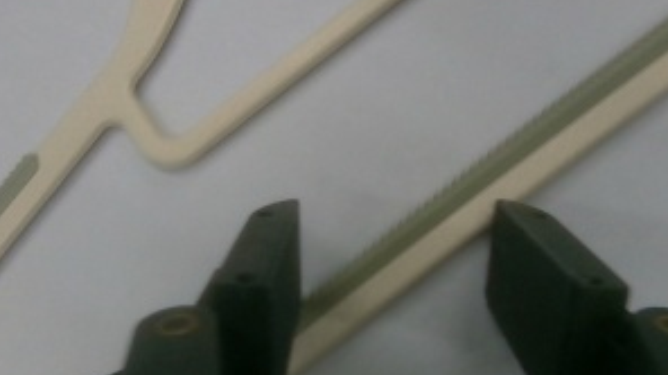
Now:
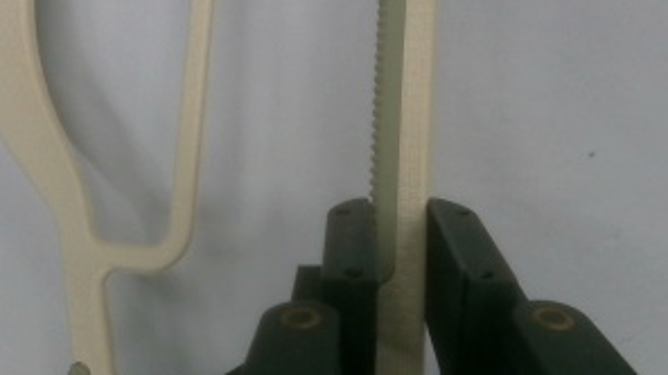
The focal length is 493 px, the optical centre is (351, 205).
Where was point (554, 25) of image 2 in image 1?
[585, 58]
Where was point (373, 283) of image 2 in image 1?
on the gripper
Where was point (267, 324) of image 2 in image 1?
on the gripper
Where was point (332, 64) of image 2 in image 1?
[335, 192]
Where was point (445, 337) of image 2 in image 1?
on the gripper
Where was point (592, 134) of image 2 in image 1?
out of view
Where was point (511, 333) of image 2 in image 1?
on the gripper
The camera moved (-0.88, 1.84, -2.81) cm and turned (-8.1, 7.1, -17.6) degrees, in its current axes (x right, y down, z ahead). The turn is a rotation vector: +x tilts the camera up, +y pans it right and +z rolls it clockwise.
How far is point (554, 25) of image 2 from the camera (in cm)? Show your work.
Match in image 1: (585, 58)
Lens distortion: small
Without the rotation = (585, 58) rotated by (8.1, -7.1, 17.6) degrees = (565, 59)
Disparity in y = 59 − 25 = 34 px
Pixels from centre = 59 − 205 = -146 px
Depth = (focal length × move down − pixels from centre × move ahead) ÷ disparity = (493 × 1.84 − (-146) × (-2.81)) ÷ 34 = (907.12 − 410.26) ÷ 34 = 496.86 ÷ 34 = 14.6 cm
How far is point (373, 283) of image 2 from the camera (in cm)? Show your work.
Match in image 1: it moves with the camera, so can't triangulate
Estimated depth ≈ 7.3 cm
